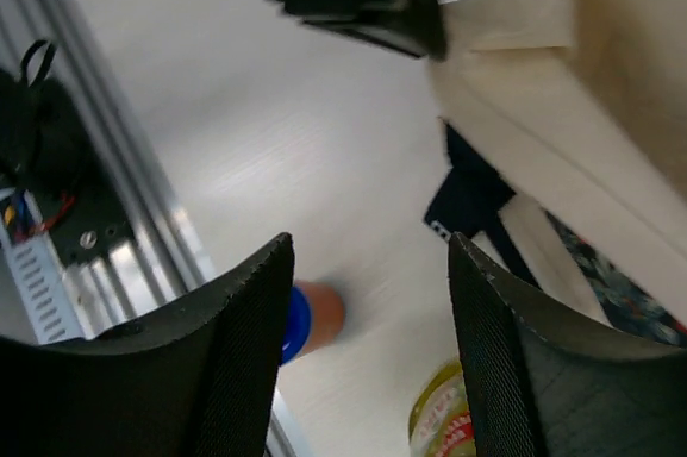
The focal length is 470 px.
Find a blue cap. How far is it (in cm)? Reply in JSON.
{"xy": [300, 314], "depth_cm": 27.7}
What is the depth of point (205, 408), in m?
0.07
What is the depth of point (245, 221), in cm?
43.6
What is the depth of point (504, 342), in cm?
8.7
